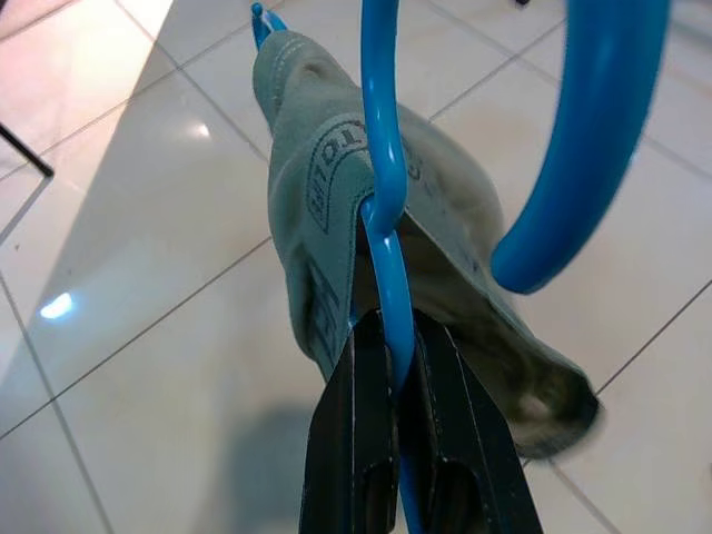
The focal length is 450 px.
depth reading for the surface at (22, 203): 95.7 cm
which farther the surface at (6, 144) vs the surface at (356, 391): the surface at (6, 144)
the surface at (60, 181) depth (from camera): 97.1 cm
